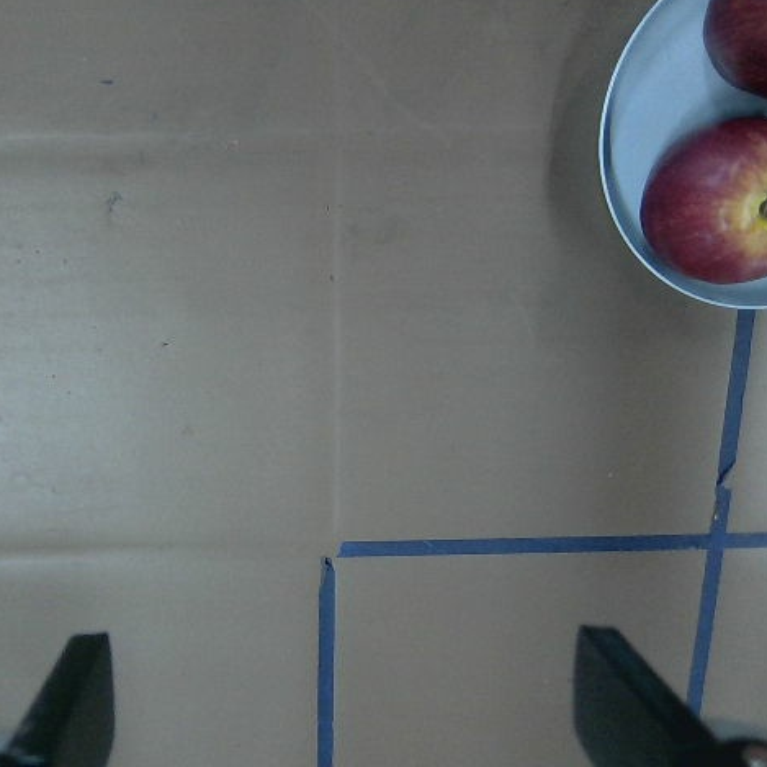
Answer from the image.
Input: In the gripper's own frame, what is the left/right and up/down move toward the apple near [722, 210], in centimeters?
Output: It's 18.9 cm right and 11.6 cm up in the gripper's frame.
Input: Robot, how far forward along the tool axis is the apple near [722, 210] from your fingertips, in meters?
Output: Looks like 0.198 m.
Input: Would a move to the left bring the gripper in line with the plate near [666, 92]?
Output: no
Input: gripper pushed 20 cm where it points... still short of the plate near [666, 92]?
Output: yes
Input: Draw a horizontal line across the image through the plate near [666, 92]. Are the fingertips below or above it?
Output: In the image, the fingertips are below the plate near [666, 92].
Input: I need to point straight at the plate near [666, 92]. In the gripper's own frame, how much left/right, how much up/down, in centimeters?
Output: To line the gripper up with the plate near [666, 92] in its own frame, it should move 18.6 cm right and 18.3 cm up.
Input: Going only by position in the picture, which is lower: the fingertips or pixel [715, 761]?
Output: In the picture, pixel [715, 761] appears lower than the fingertips.
